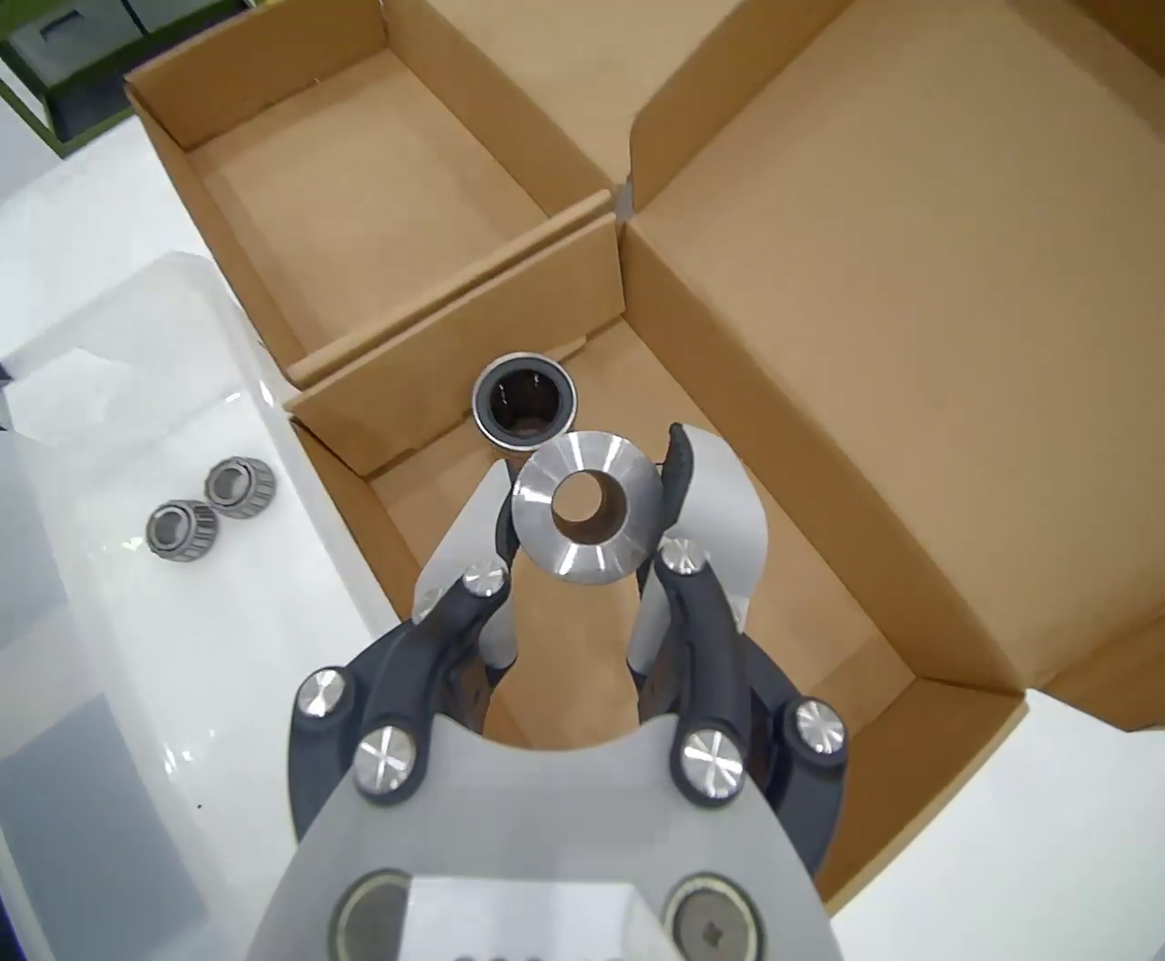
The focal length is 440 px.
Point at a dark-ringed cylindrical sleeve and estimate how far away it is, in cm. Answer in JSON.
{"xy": [525, 400], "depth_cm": 23.1}
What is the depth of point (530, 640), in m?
0.251
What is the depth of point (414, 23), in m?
0.318
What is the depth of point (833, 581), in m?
0.258
